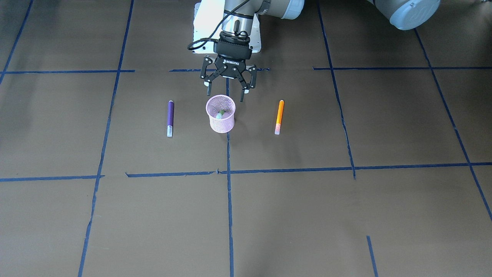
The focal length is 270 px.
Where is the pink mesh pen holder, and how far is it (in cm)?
(221, 108), 90.6 cm
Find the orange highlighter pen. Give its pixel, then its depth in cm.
(281, 109), 92.7 cm
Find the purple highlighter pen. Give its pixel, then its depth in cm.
(170, 113), 90.2 cm
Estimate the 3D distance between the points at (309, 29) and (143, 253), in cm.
102.2
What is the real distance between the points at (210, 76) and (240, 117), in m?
0.24
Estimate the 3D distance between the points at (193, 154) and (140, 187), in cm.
18.4
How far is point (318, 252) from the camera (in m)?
0.75
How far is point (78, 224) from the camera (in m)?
0.75
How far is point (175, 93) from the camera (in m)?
0.94
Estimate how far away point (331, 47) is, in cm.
106.4
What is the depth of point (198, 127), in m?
0.89
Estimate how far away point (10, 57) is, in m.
0.97
